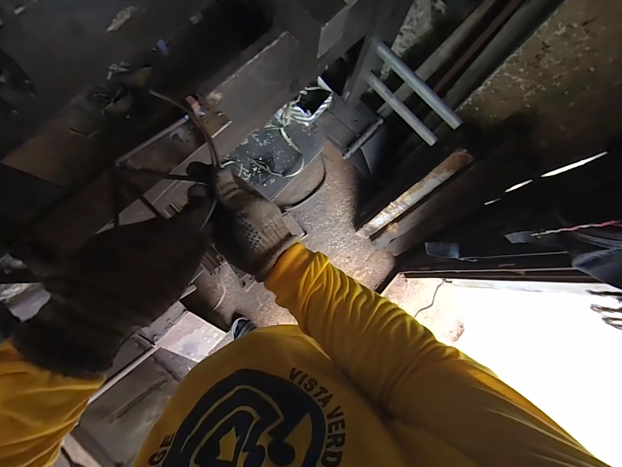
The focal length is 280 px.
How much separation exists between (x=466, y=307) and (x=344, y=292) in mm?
1282

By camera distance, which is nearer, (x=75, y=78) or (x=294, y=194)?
(x=75, y=78)

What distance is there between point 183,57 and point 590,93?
1.55 m

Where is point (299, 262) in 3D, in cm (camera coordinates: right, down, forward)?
(-1.3, 3.3, 32.0)

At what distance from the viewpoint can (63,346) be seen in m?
0.21

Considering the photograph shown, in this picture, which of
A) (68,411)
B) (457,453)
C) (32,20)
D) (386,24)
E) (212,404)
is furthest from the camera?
(386,24)

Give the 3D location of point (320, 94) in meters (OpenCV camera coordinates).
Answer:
(0.031, -0.477, 0.963)

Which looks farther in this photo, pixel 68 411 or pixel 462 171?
pixel 462 171

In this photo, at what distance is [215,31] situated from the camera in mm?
1345

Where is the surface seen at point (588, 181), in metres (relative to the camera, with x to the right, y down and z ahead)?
(0.482, -0.091, 0.489)

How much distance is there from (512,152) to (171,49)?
4.883ft

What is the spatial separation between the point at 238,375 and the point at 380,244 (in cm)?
108.1

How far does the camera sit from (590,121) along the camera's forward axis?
630 mm

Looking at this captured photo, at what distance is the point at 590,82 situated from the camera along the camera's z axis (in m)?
0.57

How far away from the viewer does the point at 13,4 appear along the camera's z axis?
0.35m

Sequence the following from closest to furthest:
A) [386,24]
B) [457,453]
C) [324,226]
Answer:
[457,453]
[386,24]
[324,226]

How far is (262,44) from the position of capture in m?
0.38

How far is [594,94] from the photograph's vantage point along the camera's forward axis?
585 millimetres

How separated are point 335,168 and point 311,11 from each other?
1.05 metres

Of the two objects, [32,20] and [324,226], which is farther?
[324,226]

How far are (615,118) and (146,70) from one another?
5.465 feet

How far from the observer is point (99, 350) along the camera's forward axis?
225 mm

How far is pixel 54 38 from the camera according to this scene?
1.377ft
